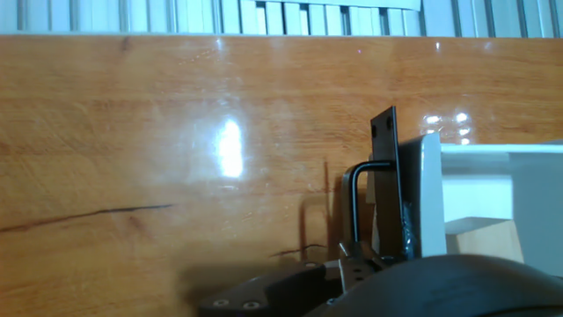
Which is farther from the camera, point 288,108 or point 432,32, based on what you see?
point 432,32

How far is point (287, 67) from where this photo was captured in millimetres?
415

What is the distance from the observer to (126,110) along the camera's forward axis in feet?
1.249

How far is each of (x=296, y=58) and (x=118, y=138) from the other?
0.194 m

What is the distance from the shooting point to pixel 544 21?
1.582ft

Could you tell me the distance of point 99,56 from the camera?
0.381 meters

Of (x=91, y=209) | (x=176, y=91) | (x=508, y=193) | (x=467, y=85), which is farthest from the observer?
(x=467, y=85)

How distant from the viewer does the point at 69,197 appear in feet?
1.192

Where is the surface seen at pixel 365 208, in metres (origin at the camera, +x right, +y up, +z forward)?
(0.078, -0.048, 0.394)

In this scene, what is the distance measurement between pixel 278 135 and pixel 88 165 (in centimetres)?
18.1

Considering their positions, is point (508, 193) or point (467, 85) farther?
point (467, 85)

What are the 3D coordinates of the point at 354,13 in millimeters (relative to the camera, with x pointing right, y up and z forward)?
(74, 161, 438)

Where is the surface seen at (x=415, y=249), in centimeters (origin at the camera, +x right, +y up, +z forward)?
(7.2, -5.0, 22.5)

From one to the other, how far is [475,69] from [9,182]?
0.490 meters

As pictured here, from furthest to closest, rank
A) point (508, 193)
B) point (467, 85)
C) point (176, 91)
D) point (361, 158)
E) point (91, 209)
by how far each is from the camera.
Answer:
1. point (467, 85)
2. point (361, 158)
3. point (176, 91)
4. point (91, 209)
5. point (508, 193)

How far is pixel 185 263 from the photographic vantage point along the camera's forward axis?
37.7 centimetres

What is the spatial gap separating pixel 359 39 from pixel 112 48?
0.253 m

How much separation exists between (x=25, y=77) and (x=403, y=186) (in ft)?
1.141

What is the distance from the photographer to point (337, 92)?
423 millimetres

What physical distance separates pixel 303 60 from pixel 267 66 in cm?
3.9

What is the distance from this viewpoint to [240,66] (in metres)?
0.406

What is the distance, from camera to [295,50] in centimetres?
41.8
